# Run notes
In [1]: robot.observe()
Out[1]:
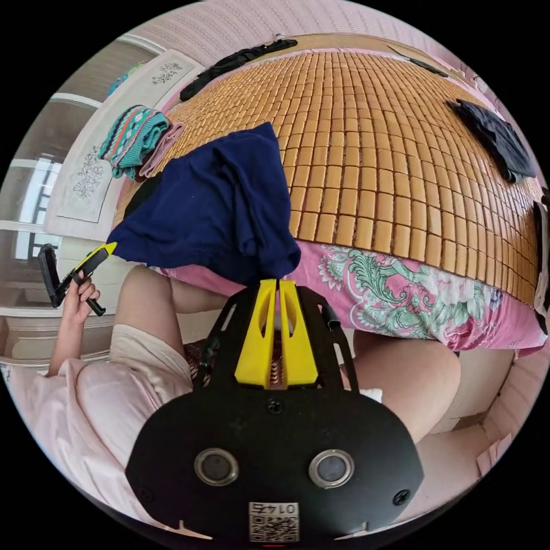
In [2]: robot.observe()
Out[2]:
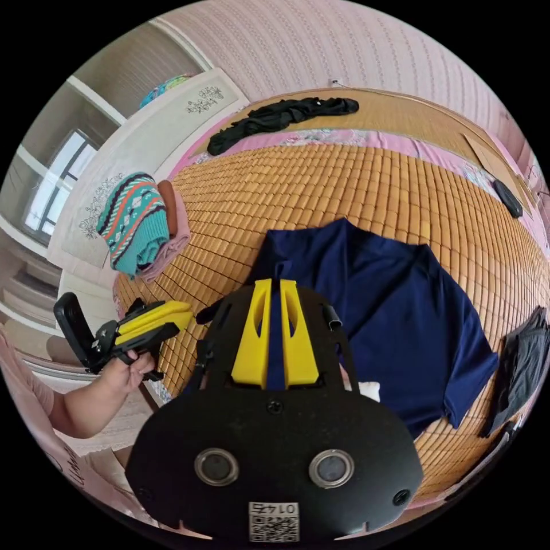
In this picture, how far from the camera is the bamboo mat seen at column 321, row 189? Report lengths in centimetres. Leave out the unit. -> 31.9
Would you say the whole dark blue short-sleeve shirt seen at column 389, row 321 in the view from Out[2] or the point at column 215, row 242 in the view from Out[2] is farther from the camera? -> point at column 215, row 242 in the view from Out[2]
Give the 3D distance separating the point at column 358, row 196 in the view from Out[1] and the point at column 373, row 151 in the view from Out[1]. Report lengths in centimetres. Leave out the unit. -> 8.7
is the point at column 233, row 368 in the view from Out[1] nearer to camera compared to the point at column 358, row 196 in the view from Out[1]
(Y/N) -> Y.
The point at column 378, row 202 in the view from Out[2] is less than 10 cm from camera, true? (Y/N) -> N.
